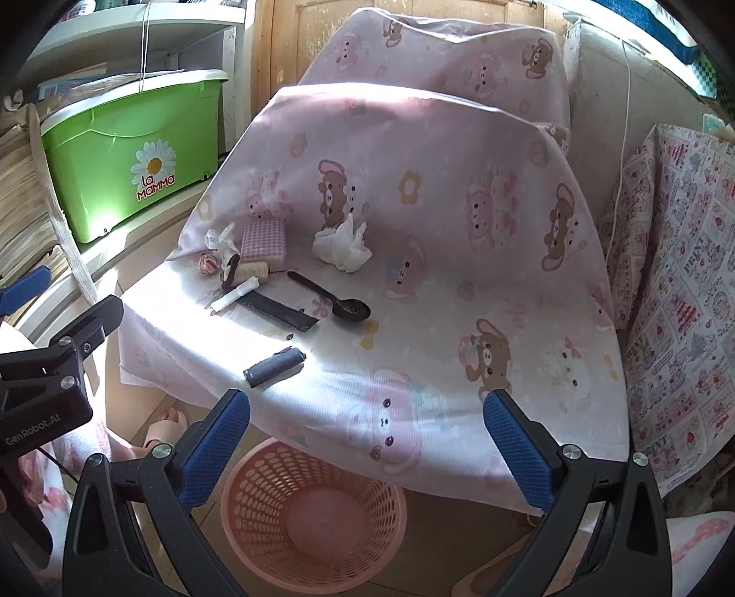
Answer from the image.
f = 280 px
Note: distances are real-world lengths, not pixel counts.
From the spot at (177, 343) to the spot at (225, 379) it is 7.1 centimeters.
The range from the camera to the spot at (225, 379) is 20.3 centimeters.
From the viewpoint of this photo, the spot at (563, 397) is 19.5 centimeters away.
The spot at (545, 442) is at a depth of 6.7 centimeters.
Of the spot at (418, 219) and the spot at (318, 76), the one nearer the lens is the spot at (418, 219).
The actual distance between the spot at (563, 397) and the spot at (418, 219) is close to 22.7 centimeters.
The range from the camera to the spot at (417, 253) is 31.0 centimeters.
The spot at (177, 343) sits 22.0 centimeters from the camera.
